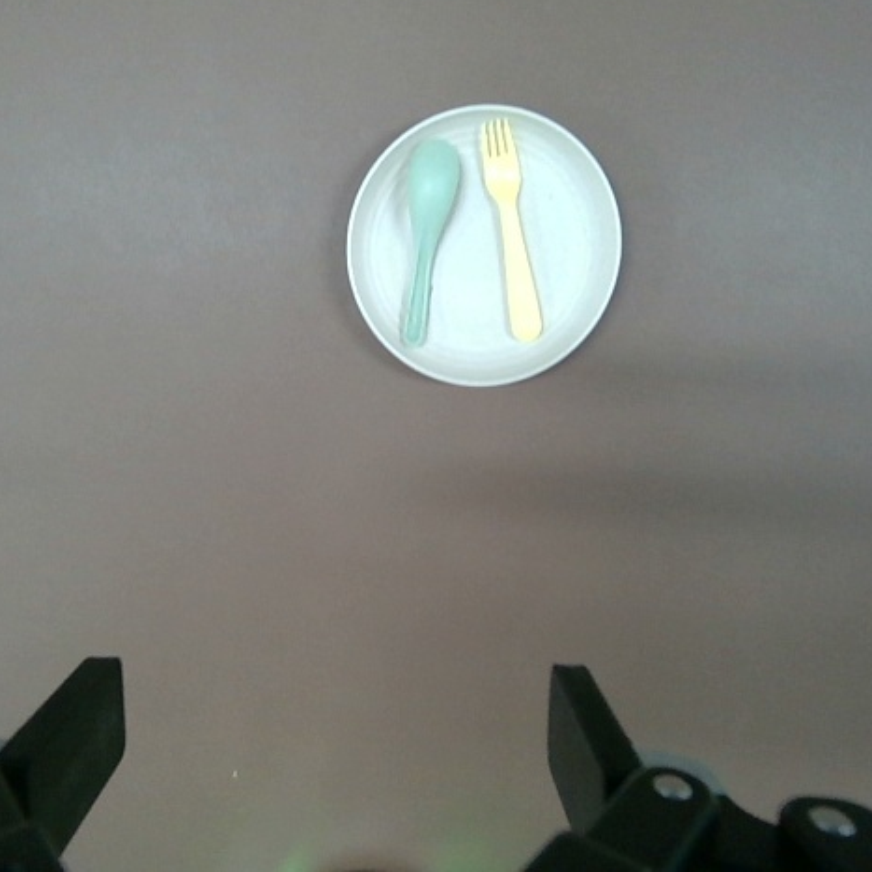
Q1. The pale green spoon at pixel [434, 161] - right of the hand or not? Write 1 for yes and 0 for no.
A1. 1

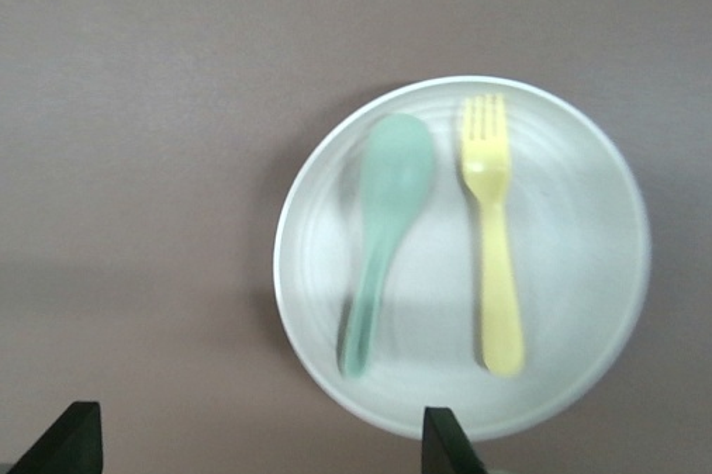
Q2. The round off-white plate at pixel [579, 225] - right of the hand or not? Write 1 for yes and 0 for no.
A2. 1

